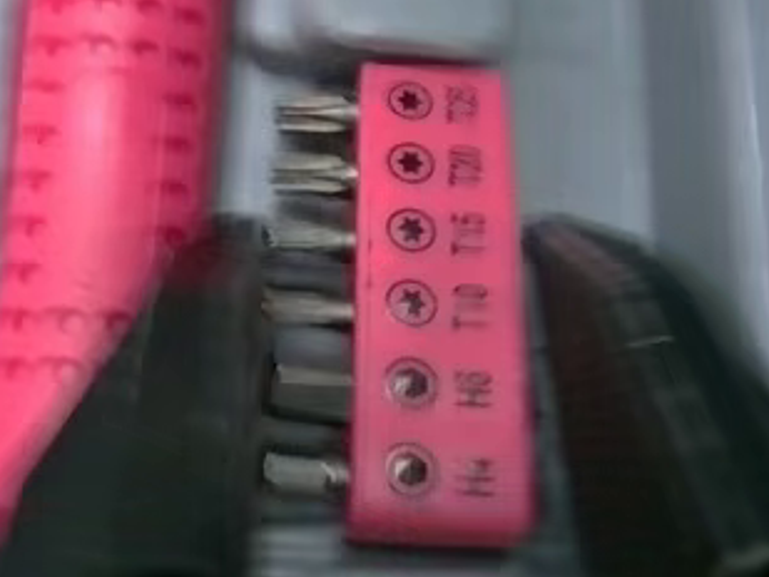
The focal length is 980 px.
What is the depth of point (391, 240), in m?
0.094
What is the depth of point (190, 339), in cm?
7.1
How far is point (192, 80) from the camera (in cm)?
9.8
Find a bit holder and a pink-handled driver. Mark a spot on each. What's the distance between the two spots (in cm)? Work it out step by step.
Bit holder: pixel (439, 312), depth ≈ 9.1 cm
Pink-handled driver: pixel (103, 50), depth ≈ 9.5 cm
Difference across the image ≈ 4.1 cm
Depth difference = 9.5 − 9.1 = 0.4 cm
Total distance = √(difference across the image² + depth difference²) = √(4.1² + 0.4²) = 4.1 cm
